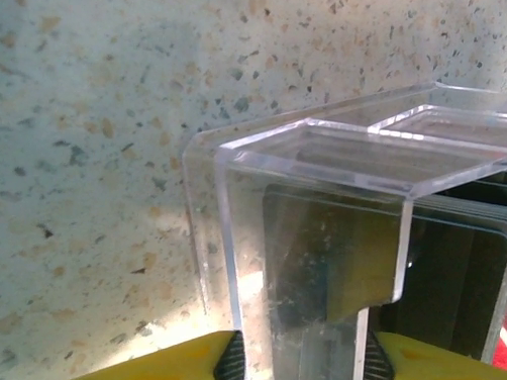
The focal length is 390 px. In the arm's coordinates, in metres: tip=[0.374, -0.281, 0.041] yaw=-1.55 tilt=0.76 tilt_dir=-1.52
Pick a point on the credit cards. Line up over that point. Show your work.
Credit cards: at (481, 268)
Going straight down, the gripper lands at: (304, 351)
Error right in the picture ≈ 0.023 m
Error up in the picture ≈ 0.026 m
Picture right, in the arm's axes = (cos(yaw), sin(yaw)) = (cos(-1.55), sin(-1.55)) = (0.021, -1.000)
Picture up, in the arm's axes = (-sin(yaw), cos(yaw)) = (1.000, 0.021)
Move = error right · picture right + error up · picture up = 0.023 · (0.021, -1.000) + 0.026 · (1.000, 0.021) = (0.026, -0.022) m
New position = tip + move = (0.374, -0.281) + (0.026, -0.022) = (0.400, -0.303) m
Distance to move = √(0.026² + (-0.022)²) = 0.034 m
Lined up already (within 0.02 m)? 0.034 ≥ 0.02, so no
